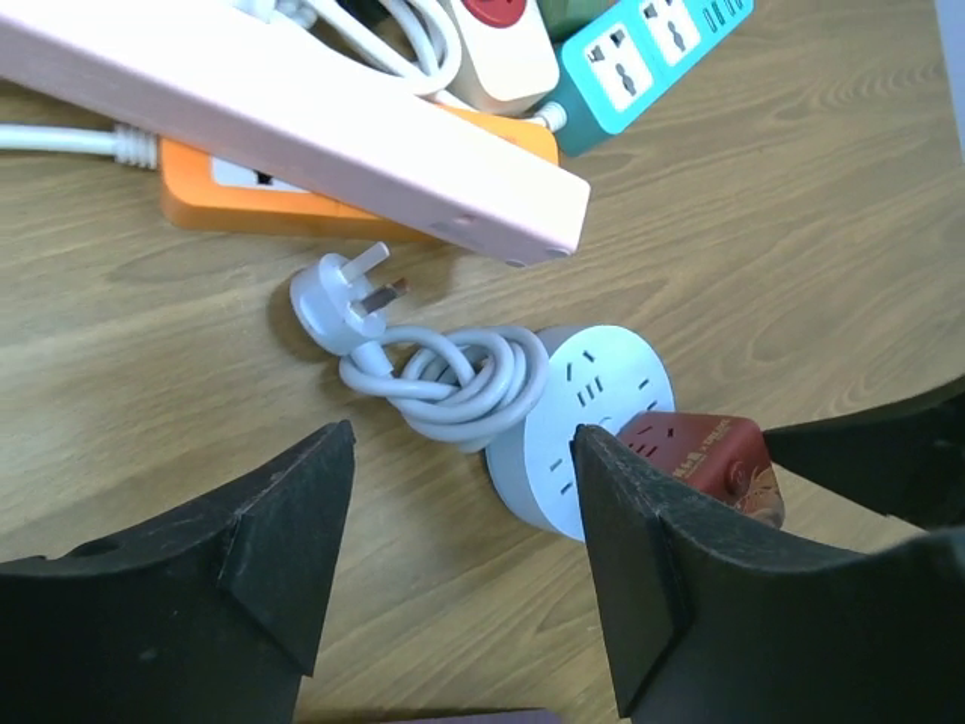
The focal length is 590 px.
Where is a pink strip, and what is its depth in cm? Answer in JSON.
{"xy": [302, 106], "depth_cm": 16.2}
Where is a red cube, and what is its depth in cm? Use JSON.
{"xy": [706, 465], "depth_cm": 22.5}
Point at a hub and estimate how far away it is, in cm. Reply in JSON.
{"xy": [593, 408], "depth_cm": 26.6}
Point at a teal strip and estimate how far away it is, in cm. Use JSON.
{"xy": [664, 36], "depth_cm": 30.1}
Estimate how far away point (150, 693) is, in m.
0.07
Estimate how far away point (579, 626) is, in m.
0.30
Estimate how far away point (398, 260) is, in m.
0.26
